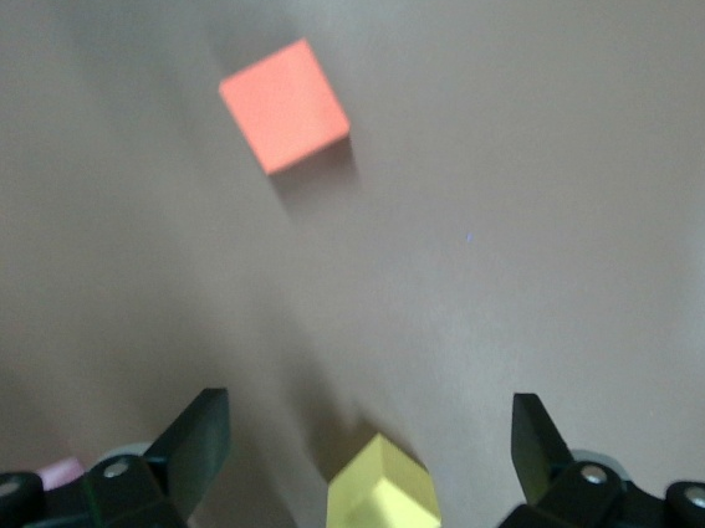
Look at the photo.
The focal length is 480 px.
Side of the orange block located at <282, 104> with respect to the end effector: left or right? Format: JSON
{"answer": "left"}

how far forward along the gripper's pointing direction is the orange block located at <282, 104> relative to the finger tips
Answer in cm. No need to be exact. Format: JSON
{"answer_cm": 14}

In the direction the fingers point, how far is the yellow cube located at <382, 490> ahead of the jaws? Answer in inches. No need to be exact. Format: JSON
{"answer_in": 6}

